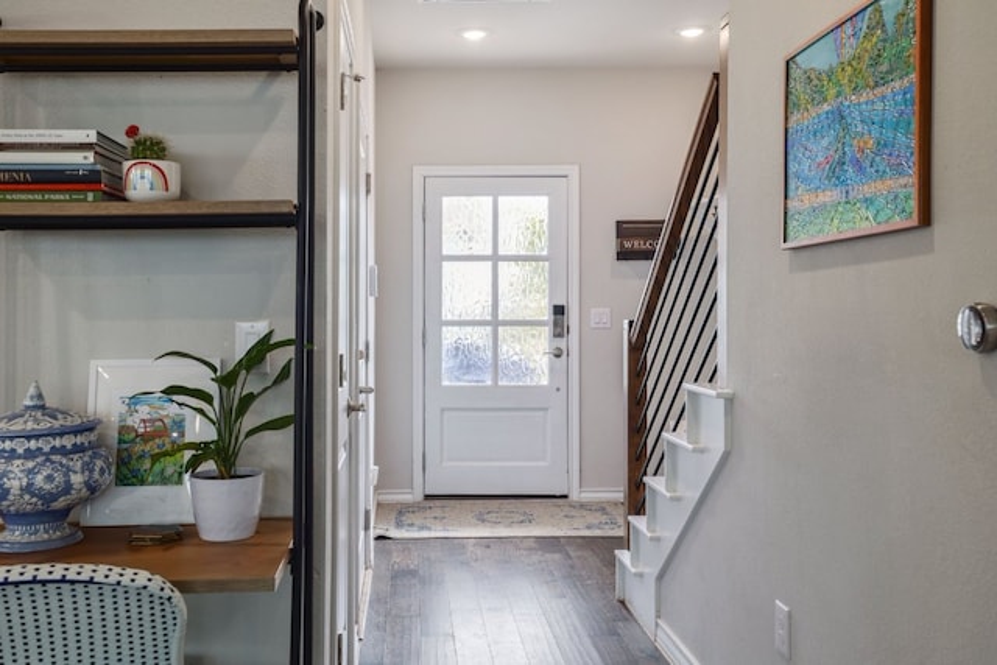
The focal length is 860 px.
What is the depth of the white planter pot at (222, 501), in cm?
166.1
